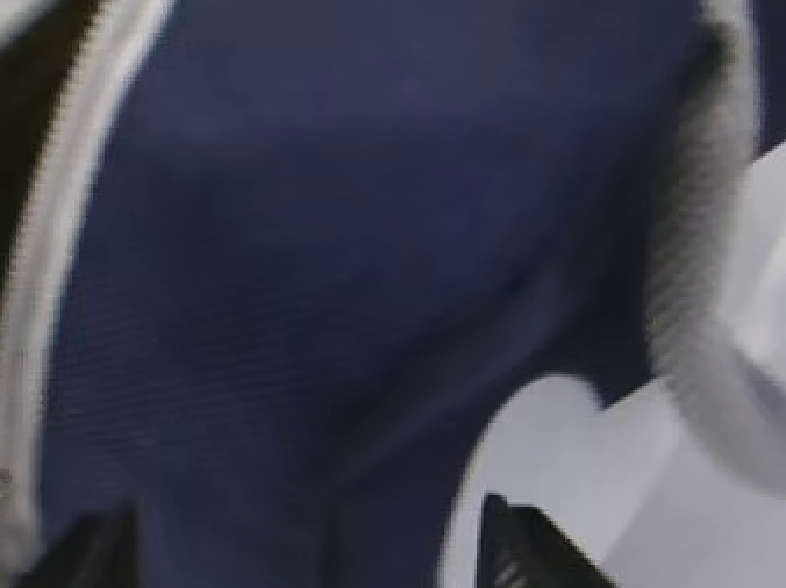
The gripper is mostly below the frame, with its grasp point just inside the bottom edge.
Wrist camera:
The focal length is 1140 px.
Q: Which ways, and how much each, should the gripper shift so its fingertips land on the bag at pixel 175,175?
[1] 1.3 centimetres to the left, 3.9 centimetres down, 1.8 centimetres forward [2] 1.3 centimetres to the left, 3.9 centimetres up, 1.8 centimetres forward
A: [2]
